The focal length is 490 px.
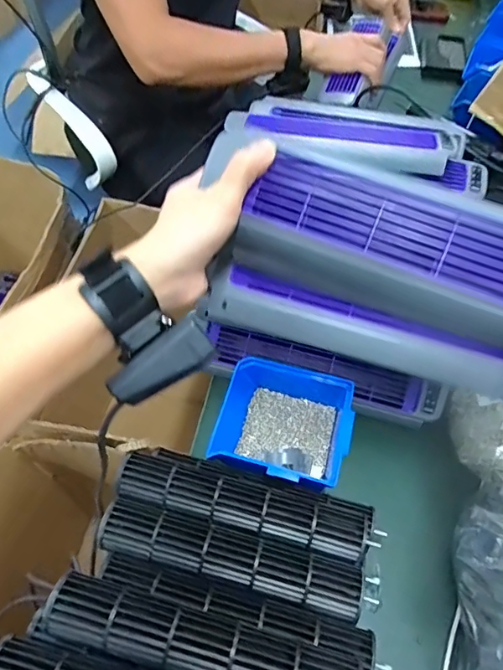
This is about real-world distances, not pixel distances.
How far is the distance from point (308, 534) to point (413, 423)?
189mm

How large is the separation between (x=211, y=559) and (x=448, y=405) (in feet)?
0.97

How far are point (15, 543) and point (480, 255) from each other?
85.1cm

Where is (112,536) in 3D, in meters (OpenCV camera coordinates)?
(-0.117, 0.170, 0.412)

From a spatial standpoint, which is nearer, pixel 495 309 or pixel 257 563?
pixel 495 309

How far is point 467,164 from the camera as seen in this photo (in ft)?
2.09

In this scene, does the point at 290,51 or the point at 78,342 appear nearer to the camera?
the point at 78,342

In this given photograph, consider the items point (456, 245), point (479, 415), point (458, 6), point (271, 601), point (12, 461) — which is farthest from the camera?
point (458, 6)

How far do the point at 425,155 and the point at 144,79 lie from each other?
0.45m

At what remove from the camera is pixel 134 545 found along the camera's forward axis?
1.346 feet

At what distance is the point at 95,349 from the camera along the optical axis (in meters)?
0.30

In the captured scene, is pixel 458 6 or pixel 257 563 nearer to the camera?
pixel 257 563

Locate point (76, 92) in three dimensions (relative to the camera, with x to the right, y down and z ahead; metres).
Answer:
(-0.346, -0.480, 0.967)

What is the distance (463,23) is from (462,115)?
40.5 cm

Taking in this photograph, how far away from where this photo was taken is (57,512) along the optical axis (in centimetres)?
89.6

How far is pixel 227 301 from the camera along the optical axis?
0.39 meters

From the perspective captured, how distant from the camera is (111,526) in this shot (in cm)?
41.3

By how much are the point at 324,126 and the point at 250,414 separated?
40.7 cm

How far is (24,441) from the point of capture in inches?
28.47

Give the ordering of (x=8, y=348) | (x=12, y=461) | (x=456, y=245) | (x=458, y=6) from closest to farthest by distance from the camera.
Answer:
(x=8, y=348) → (x=456, y=245) → (x=12, y=461) → (x=458, y=6)

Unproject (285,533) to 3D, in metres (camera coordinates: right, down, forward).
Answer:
(0.029, 0.171, 0.421)

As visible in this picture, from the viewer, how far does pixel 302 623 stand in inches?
15.07

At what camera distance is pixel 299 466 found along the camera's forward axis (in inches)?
19.84
